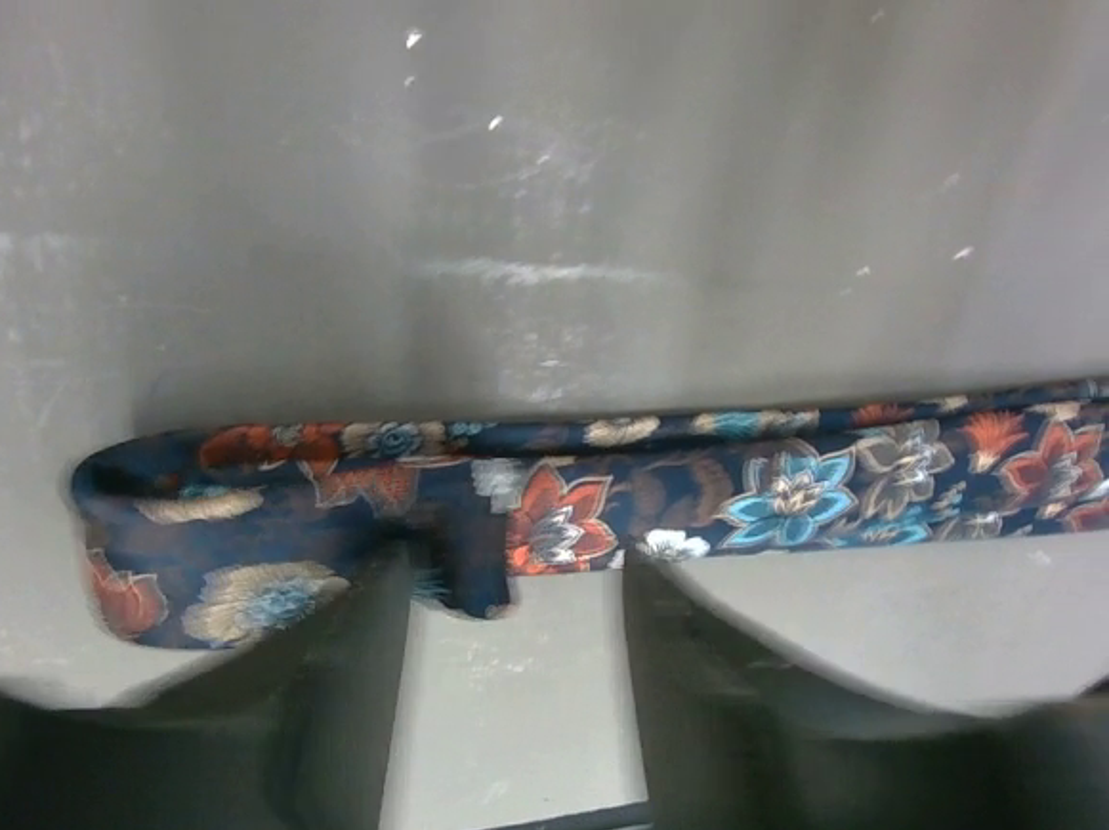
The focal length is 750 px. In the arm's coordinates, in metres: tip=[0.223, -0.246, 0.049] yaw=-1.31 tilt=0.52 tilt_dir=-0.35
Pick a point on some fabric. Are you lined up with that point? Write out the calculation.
Fabric: at (220, 529)
Spot straight below the gripper: (499, 531)
Error right in the image ≈ -0.053 m
Error up in the image ≈ 0.013 m
Image right, in the arm's axes = (cos(yaw), sin(yaw)) = (cos(-1.31), sin(-1.31)) = (0.258, -0.966)
Image up, in the arm's axes = (-sin(yaw), cos(yaw)) = (0.966, 0.258)
Move = error right × image right + error up × image up = -0.053 × (0.258, -0.966) + 0.013 × (0.966, 0.258) = (-0.001, 0.055) m
Target = tip + move = (0.223, -0.246) + (-0.001, 0.055) = (0.222, -0.191) m
Length of the move = √((-0.001)² + 0.055²) = 0.055 m
Lined up (within 0.02 m)? 0.055 ≥ 0.02, so no
